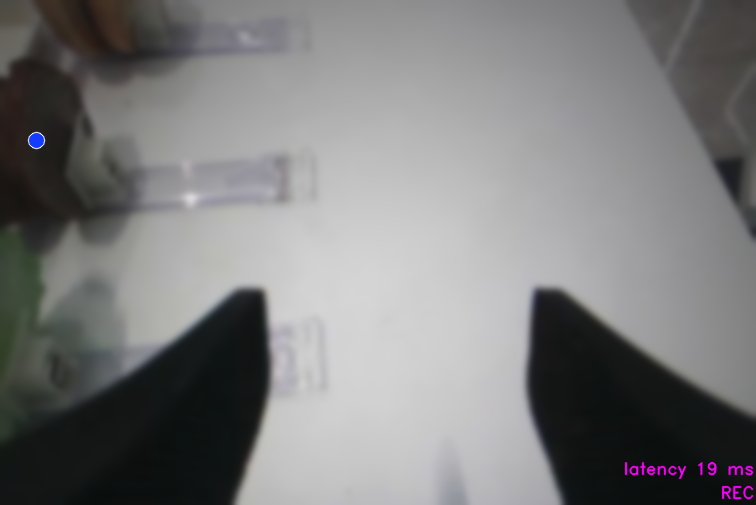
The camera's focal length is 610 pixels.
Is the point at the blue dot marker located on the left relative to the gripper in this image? yes
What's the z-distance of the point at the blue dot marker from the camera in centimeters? About 28.9 centimeters.
